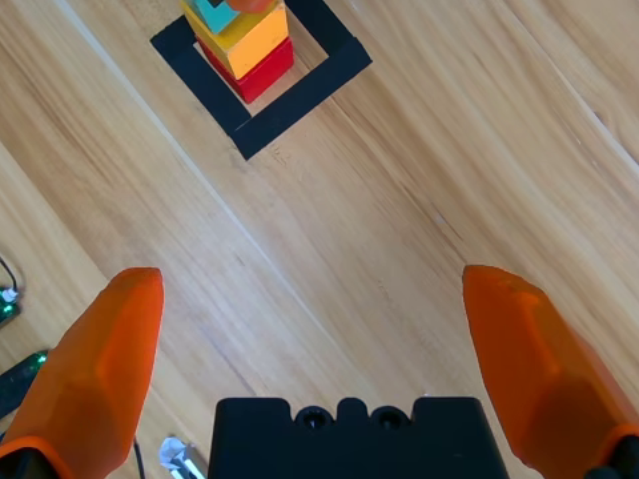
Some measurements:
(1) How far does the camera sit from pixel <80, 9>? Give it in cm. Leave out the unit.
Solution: 33.7
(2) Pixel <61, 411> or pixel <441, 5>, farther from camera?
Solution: pixel <441, 5>
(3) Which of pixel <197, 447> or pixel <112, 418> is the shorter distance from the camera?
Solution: pixel <112, 418>
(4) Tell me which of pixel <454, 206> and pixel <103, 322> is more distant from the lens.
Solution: pixel <454, 206>
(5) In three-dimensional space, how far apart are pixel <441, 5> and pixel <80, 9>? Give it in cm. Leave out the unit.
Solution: 23.4
